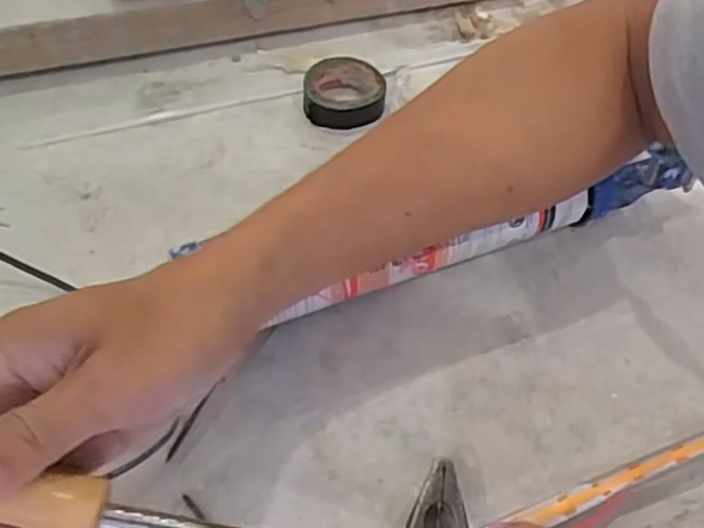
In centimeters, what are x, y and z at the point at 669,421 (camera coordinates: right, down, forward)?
(15.6, 7.7, 34.4)

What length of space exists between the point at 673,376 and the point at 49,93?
419 mm

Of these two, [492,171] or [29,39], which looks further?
[29,39]

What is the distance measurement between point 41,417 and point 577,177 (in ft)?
0.804

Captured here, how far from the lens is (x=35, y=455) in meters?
0.223

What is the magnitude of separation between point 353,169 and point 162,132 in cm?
19.9

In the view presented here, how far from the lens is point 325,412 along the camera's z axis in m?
0.342

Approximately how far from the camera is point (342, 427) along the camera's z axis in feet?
1.109

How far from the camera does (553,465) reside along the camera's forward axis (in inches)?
13.03

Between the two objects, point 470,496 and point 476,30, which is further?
point 476,30

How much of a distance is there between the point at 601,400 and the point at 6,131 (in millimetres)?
393

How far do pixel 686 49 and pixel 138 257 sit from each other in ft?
0.968

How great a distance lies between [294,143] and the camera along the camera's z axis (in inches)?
17.60

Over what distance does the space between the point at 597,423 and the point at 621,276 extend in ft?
0.305

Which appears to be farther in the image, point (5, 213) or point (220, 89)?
point (220, 89)

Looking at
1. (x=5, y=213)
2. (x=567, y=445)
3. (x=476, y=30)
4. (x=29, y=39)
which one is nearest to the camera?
(x=567, y=445)

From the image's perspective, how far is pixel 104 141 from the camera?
1.453 ft

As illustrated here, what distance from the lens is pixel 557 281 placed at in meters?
0.394

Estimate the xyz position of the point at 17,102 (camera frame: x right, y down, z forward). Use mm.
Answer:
(-222, -107, 463)

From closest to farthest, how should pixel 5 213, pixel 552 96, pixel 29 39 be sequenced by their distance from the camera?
pixel 552 96, pixel 5 213, pixel 29 39

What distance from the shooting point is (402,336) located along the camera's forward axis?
36.9 centimetres

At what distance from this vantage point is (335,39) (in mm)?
510

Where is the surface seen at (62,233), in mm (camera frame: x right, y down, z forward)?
(-166, -18, 402)
